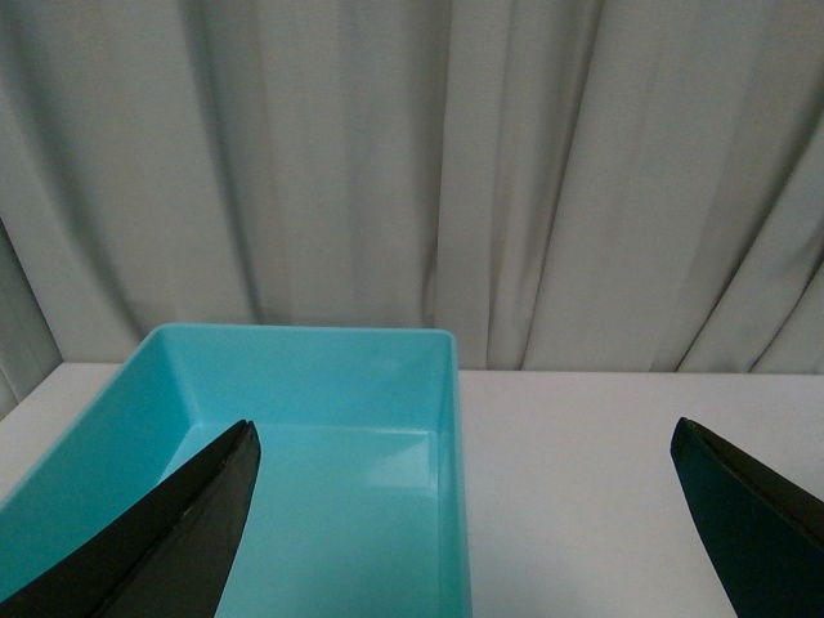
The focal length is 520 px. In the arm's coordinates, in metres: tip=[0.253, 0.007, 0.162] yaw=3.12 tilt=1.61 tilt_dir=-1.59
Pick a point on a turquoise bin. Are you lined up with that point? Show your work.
Turquoise bin: at (453, 425)
Going straight down, the gripper lands: below the image
Error right in the image ≈ 0.019 m
Error up in the image ≈ 0.166 m
Image right, in the arm's axes = (cos(yaw), sin(yaw)) = (cos(3.12), sin(3.12)) = (-1.000, 0.022)
Image up, in the arm's axes = (-sin(yaw), cos(yaw)) = (-0.022, -1.000)
Move = error right · image right + error up · image up = 0.019 · (-1.000, 0.022) + 0.166 · (-0.022, -1.000) = (-0.023, -0.166) m
Target = tip + move = (0.253, 0.007) + (-0.023, -0.166) = (0.230, -0.159) m
Length of the move = √((-0.023)² + (-0.166)²) = 0.168 m
Lined up (within 0.02 m)? 0.168 ≥ 0.02, so no
